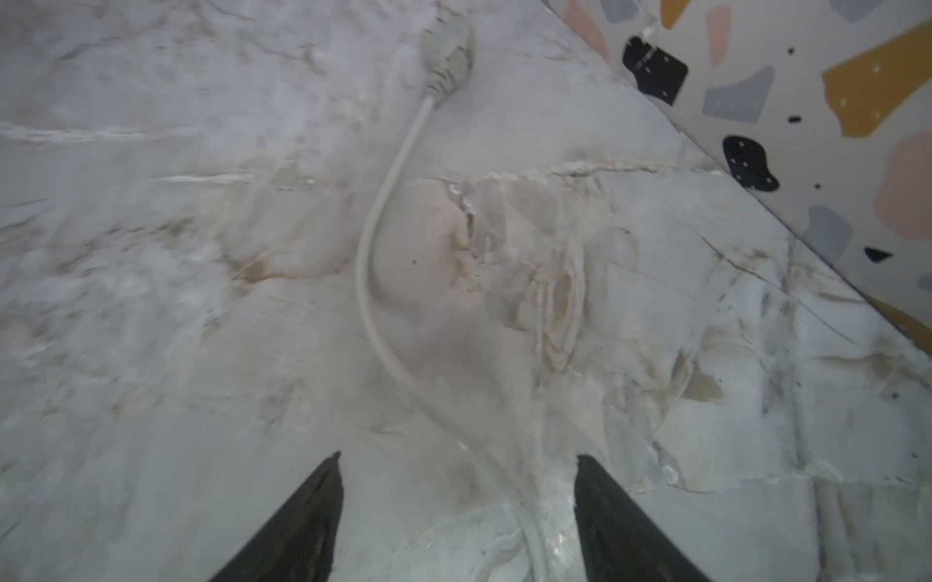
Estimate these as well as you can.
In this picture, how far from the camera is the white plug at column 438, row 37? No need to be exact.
23 centimeters
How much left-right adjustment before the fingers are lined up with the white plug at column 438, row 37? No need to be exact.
2 centimeters left
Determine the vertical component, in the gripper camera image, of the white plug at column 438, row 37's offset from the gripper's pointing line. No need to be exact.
13 centimeters up
